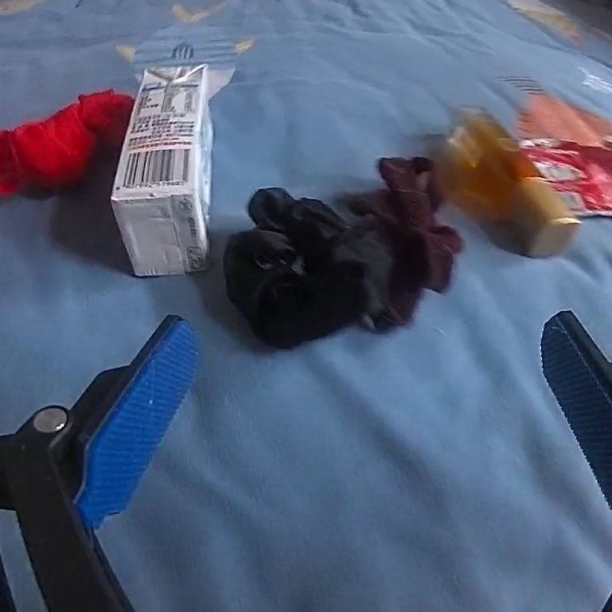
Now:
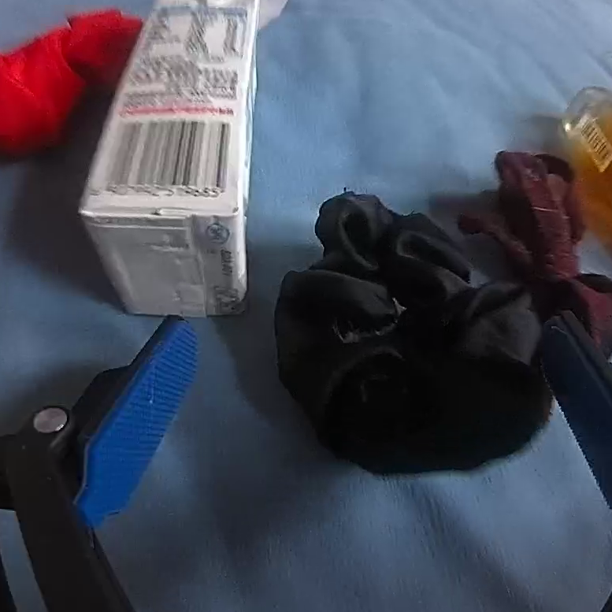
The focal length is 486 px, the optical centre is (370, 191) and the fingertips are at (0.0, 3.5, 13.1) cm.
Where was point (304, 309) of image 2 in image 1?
[239, 252]
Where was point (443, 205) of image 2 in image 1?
[344, 199]
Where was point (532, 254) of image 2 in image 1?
[398, 219]
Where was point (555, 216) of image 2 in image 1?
[416, 194]
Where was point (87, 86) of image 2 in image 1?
[98, 140]
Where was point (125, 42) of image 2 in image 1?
[122, 111]
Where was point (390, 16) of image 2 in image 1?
[312, 76]
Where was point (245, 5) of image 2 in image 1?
[196, 80]
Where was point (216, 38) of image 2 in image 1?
[180, 103]
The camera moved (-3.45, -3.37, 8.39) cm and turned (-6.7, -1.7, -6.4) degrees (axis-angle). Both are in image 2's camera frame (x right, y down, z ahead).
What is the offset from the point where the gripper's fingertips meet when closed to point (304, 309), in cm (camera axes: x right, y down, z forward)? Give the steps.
Match in image 1: (239, 252)
Lens distortion: small
Corrected for the turn = (239, 252) rotated by (6.7, 1.7, 6.4) degrees = (252, 181)
Disparity in y = 181 − 309 = -128 px
Pixels from centre = 181 − 191 = -10 px
Depth = (focal length × move down − pixels from centre × move ahead) ÷ disparity = (486 × (-3.37) − (-10) × 8.39) ÷ (-128) = (-1637.82 − (-83.9)) ÷ (-128) = -1553.92 ÷ (-128) = 12.1 cm
Right of the camera = (x − centre x) × depth ÷ focal length = (304 − 370) × 12.1 ÷ 486 = -1.6 cm
Down from the camera = (y − centre y) × depth ÷ focal length = (309 − 191) × 12.1 ÷ 486 = 2.9 cm
From the fingertips = (right, down, depth) − fingertips = (-1.6, 2.9, 12.1) − (0.0, 3.5, 13.1) = (-1.6, -0.6, -1.0) cm
Between the fingers? yes
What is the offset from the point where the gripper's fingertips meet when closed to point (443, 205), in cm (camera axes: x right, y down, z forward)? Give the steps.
Match in image 1: (344, 199)
Lens distortion: small
Corrected for the turn = (344, 199) rotated by (6.7, 1.7, 6.4) degrees = (361, 140)
Disparity in x = 361 − 443 = -82 px
Pixels from centre = 361 − 370 = -9 px
Depth = (focal length × move right − pixels from centre × move ahead) ÷ disparity = (486 × (-3.45) − (-9) × 8.39) ÷ (-82) = (-1676.7 − (-75.51)) ÷ (-82) = -1601.19 ÷ (-82) = 19.5 cm
Right of the camera = (x − centre x) × depth ÷ focal length = (443 − 370) × 19.5 ÷ 486 = 2.9 cm
Down from the camera = (y − centre y) × depth ÷ focal length = (205 − 191) × 19.5 ÷ 486 = 0.6 cm
From the fingertips = (right, down, depth) − fingertips = (2.9, 0.6, 19.5) − (0.0, 3.5, 13.1) = (2.9, -2.9, 6.4) cm
Between the fingers? no
